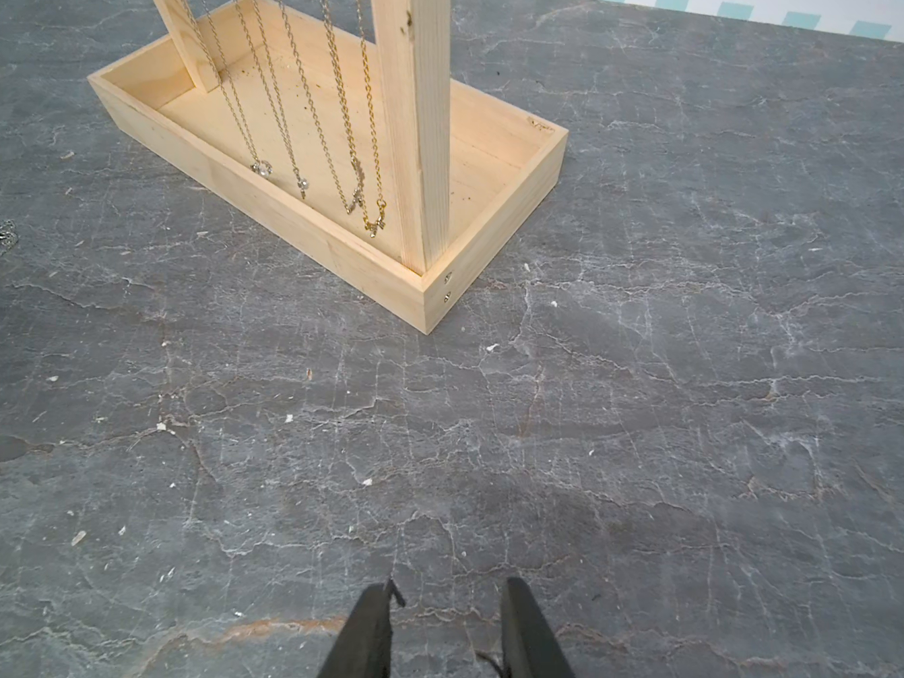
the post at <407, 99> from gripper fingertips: 16.3 cm
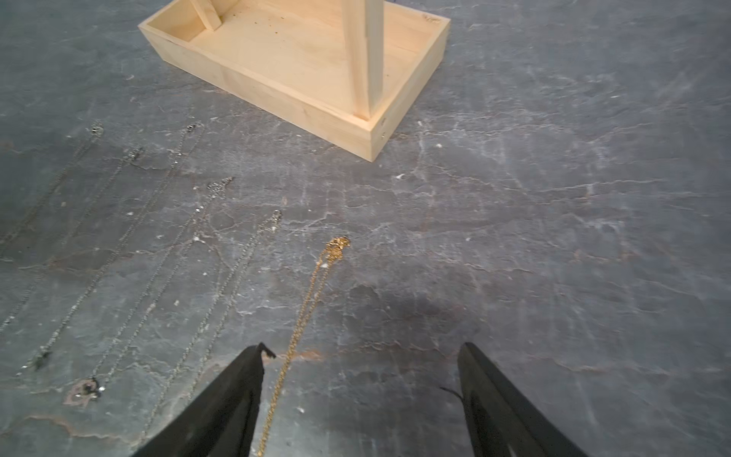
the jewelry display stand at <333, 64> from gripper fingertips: 29.3 cm
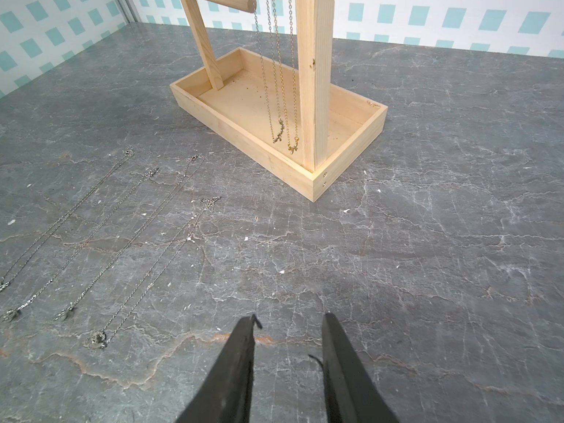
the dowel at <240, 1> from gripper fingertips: 32.6 cm
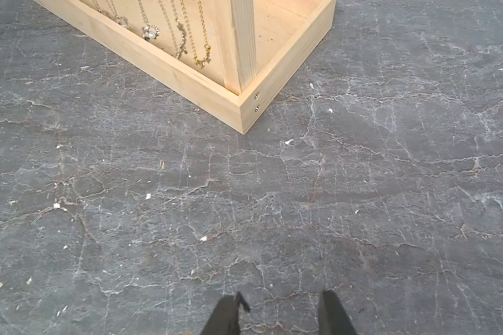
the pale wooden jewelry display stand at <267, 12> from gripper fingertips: 31.2 cm
